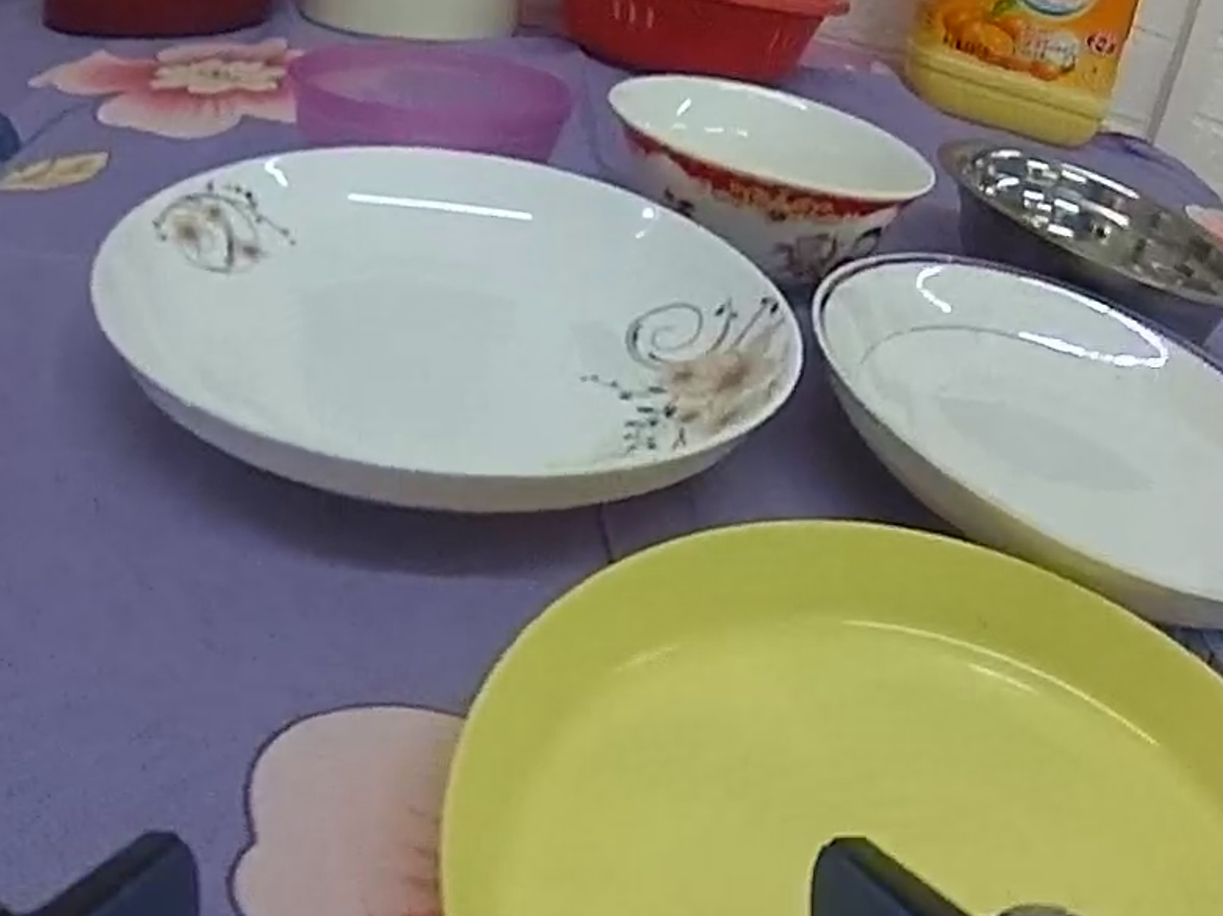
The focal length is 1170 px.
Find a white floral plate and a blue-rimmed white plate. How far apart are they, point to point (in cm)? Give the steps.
White floral plate: pixel (446, 322), depth: about 32.0 cm
Blue-rimmed white plate: pixel (1087, 432), depth: about 33.6 cm
Offset in the image plane: about 20.0 cm
Depth offset = 33.6 - 32.0 = 1.6 cm
Straight-line distance = sqrt(offset in the image plane^2 + depth offset^2) = sqrt(20.0^2 + 1.6^2) = 20.1 cm
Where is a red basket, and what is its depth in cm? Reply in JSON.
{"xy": [688, 2], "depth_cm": 56.5}
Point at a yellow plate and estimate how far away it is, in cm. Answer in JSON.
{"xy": [900, 783], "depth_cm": 21.2}
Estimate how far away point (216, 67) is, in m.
0.506
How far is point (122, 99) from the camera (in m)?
0.453
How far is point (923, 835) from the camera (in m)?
0.204
